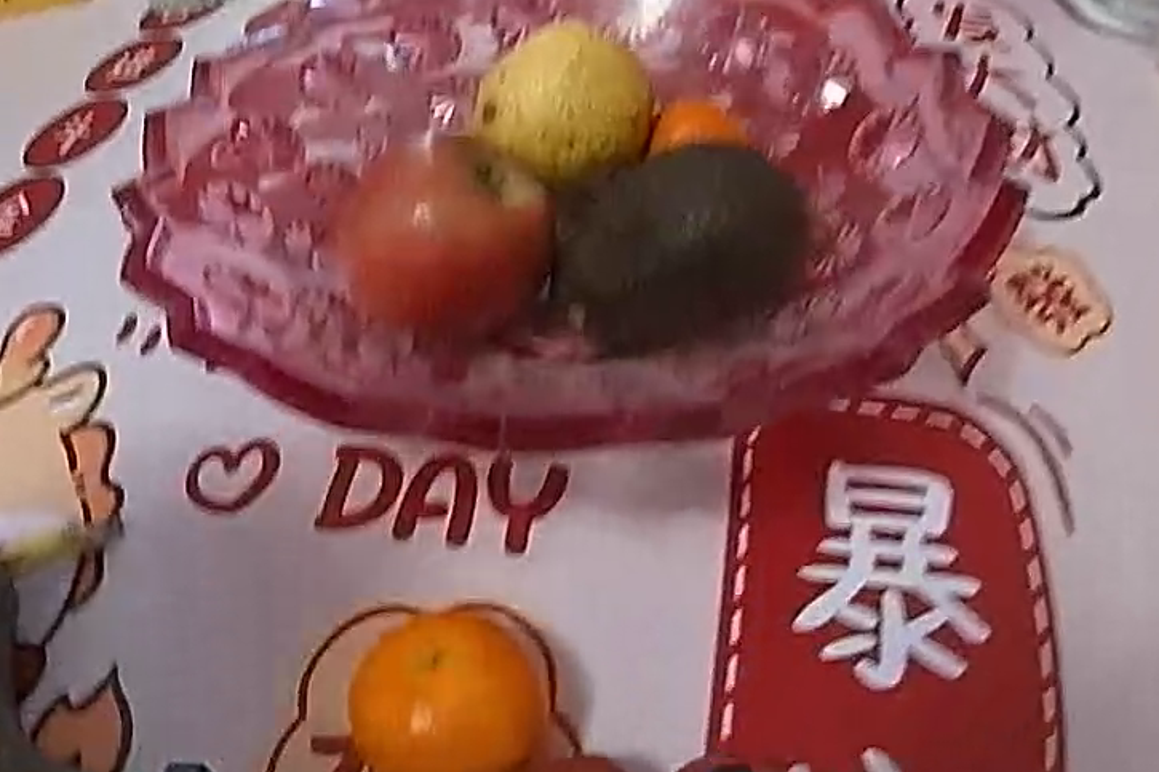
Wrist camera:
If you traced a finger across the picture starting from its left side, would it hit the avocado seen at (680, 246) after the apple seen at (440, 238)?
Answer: yes
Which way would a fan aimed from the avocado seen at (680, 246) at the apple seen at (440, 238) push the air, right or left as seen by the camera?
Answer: left
